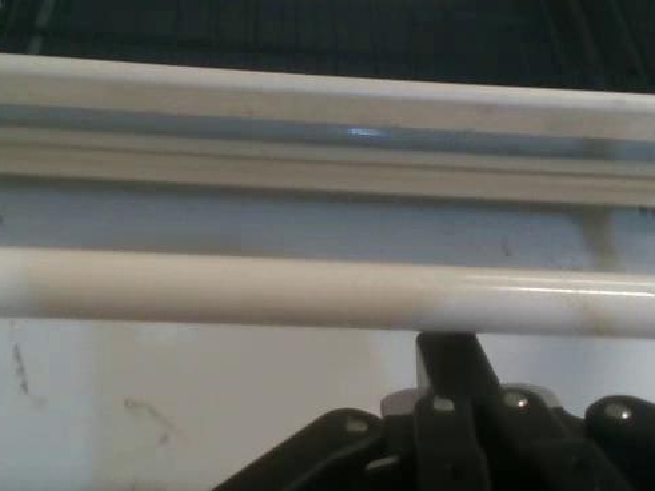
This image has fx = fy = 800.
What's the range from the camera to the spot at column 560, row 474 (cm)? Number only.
11.2

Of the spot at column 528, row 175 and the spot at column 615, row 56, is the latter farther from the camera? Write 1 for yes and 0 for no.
1

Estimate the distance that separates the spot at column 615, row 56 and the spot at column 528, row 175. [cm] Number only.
15.7

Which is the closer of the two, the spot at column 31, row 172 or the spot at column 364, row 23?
spot at column 31, row 172

